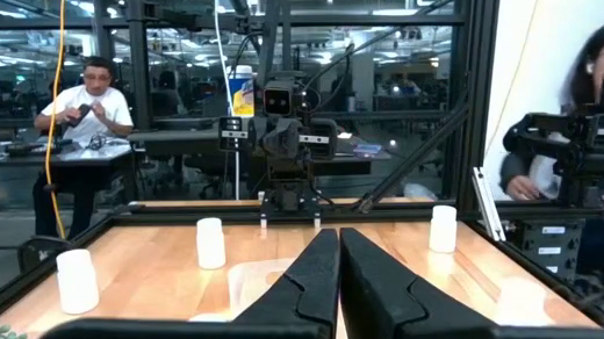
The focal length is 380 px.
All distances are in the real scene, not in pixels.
Q1. How long would a straight line from the point at 225,222 to the point at 67,197 be?
A1. 1.805 m

Q2. what depth is the point at 13,92 at
A2. 3.028 m

Q3. depth of the point at 67,197 relative to the point at 225,222, how much more
A3. 1.350 m

Q4. How far into the scene is the point at 496,258, counting from the camera?
A4. 0.608 m

Q5. the depth at the point at 246,179?
A5. 1.130 m

Q6. How far apart, point to point, are the point at 238,269 and the point at 246,179?
A6. 0.742 m

